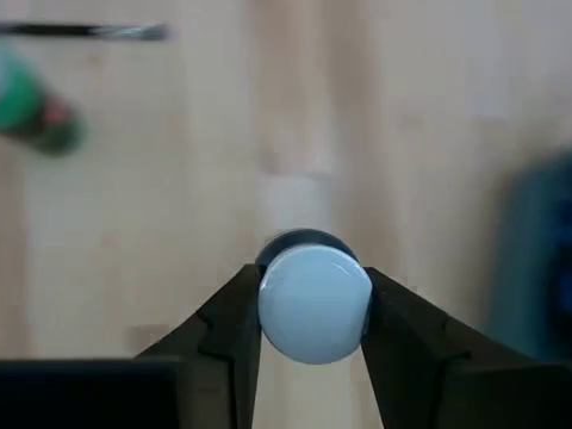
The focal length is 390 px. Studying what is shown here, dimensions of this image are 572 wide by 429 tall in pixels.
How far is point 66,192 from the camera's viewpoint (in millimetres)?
216

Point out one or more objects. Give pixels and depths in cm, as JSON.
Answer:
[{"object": "dark bottle", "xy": [311, 297], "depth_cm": 8.8}]

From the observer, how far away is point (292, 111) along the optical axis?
24.3 cm

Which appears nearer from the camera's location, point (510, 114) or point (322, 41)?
point (322, 41)

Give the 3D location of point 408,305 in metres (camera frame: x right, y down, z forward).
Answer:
(0.025, 0.019, 0.080)

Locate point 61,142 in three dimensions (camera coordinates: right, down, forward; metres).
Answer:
(-0.119, -0.038, 0.199)

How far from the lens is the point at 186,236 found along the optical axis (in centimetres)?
22.7

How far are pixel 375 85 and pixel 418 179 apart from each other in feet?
0.22

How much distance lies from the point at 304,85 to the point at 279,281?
0.19 metres

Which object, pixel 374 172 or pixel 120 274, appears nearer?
pixel 120 274

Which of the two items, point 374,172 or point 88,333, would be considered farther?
point 374,172

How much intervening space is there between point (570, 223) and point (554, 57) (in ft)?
0.43

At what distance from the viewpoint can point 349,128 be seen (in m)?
0.25

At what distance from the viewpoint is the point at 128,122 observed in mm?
224

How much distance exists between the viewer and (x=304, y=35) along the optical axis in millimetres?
247

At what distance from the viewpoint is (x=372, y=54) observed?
0.834 ft

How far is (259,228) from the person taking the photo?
0.23 metres

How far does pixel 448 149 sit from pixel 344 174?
75mm
